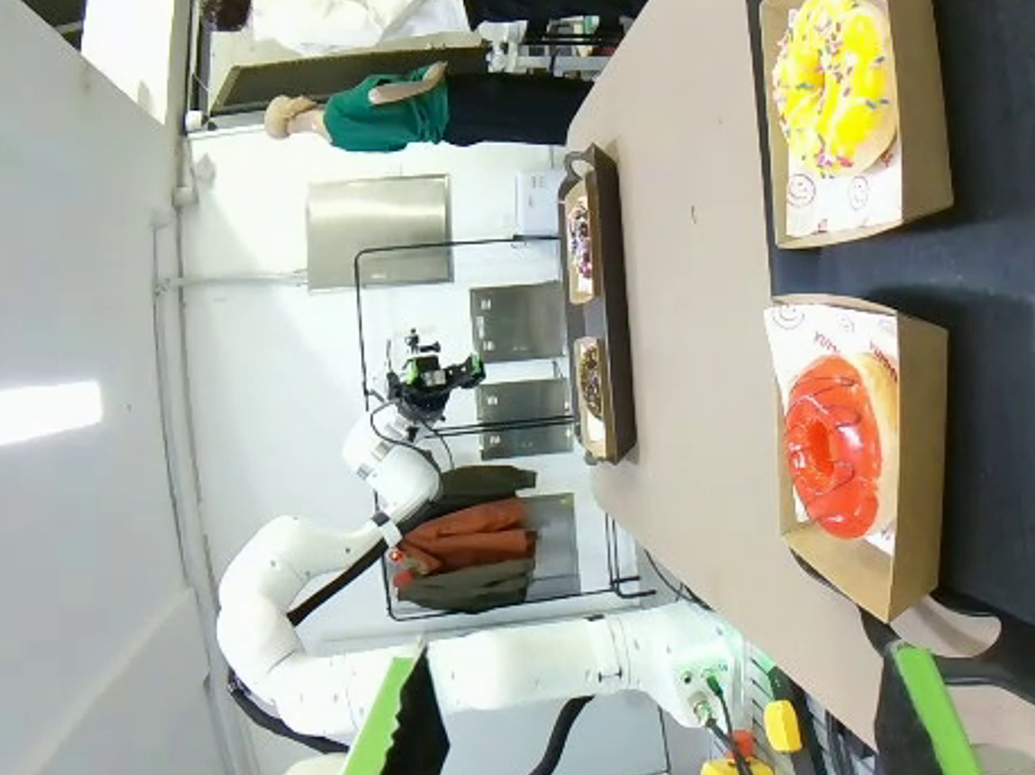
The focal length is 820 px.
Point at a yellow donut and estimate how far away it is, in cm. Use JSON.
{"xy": [835, 100], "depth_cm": 35.5}
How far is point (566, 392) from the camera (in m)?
4.248
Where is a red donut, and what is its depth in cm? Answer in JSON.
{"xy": [841, 428], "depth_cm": 38.5}
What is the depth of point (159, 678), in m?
2.963
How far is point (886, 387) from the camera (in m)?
0.355
